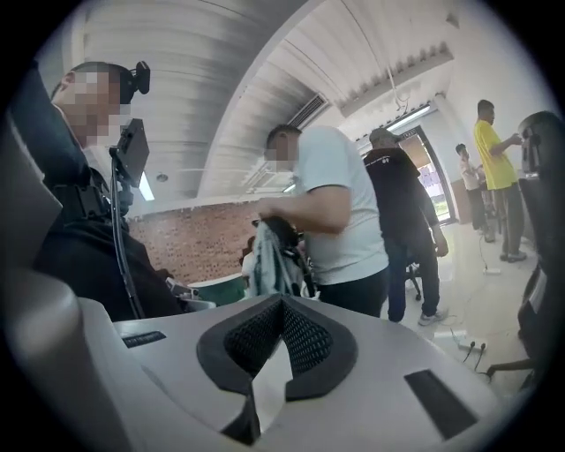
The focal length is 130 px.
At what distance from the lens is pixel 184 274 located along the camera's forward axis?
3584mm

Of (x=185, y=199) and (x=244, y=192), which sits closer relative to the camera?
(x=185, y=199)

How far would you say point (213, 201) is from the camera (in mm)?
4810

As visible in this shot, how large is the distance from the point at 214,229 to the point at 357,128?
20.073ft

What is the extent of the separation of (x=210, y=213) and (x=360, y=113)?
5915 millimetres

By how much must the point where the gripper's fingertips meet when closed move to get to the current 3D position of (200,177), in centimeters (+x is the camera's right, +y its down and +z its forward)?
(-230.2, -139.1, 335.8)

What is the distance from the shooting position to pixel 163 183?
3201 millimetres

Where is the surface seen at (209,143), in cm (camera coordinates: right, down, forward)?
(-158.4, -181.7, 254.9)

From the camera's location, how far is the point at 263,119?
2.475 metres

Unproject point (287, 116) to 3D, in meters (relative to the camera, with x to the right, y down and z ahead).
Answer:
(0.178, -2.432, 2.528)

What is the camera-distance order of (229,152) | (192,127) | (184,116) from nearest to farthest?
(184,116) → (192,127) → (229,152)

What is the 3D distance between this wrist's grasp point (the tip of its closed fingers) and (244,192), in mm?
5580

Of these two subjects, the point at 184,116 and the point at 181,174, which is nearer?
the point at 184,116

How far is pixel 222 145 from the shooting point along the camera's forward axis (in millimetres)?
2851

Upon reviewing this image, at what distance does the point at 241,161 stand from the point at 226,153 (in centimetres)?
64.7

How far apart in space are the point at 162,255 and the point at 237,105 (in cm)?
454.4

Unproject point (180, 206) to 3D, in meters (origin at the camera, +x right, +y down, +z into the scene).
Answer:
(-3.480, -0.608, 4.032)

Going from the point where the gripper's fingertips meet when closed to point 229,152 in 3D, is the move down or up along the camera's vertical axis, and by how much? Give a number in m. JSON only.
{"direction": "up", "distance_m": 1.961}

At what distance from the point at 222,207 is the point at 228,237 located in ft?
3.960

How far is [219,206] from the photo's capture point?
491.9 cm

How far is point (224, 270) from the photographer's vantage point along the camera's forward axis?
173.90 inches

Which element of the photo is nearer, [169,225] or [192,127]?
[192,127]

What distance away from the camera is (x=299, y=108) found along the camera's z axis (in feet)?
7.765

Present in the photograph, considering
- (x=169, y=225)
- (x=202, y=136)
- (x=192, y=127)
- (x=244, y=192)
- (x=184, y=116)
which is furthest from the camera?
(x=244, y=192)

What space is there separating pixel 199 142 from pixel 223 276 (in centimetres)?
417.5

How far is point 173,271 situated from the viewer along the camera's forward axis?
3.406 meters
